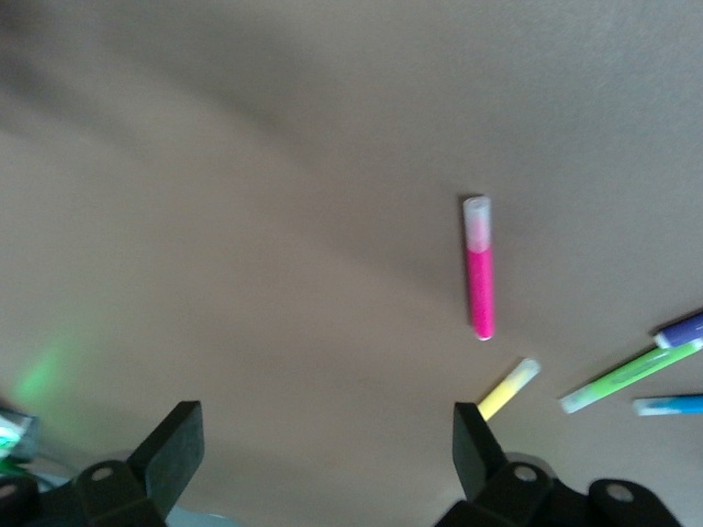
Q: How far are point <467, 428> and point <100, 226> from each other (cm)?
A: Just about 28.4 centimeters.
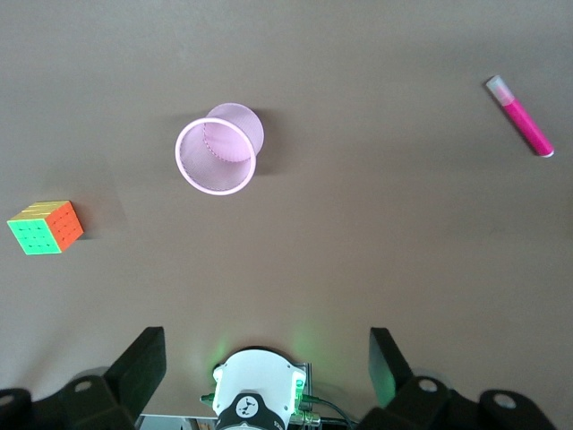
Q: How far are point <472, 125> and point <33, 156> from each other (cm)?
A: Just about 61.1 centimeters.
